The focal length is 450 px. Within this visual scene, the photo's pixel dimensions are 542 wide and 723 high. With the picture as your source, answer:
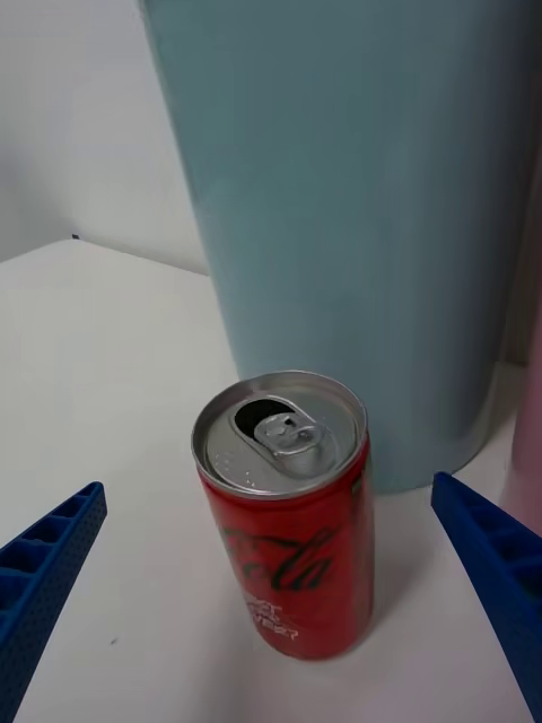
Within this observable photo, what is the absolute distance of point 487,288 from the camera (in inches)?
6.65

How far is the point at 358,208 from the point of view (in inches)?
5.62

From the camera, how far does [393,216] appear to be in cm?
14.4

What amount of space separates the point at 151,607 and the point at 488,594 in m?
0.150

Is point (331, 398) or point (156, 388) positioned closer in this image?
point (331, 398)

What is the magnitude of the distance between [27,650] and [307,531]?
0.222 ft

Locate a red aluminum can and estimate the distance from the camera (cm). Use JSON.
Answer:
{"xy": [287, 520], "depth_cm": 11.4}

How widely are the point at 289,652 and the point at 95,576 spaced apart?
0.104 metres

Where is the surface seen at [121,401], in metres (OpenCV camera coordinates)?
(-0.107, 0.027, 0.327)

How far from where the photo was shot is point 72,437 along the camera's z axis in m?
0.302

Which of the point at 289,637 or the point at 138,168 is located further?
the point at 138,168

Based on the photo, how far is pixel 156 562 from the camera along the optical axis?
0.215m

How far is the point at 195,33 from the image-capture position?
0.128m

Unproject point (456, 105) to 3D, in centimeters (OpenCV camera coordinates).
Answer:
(5.4, -7.4, 12.5)

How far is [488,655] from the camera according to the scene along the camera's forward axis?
6.38 inches

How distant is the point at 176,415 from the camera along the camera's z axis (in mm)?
305

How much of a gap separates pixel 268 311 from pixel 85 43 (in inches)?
17.31
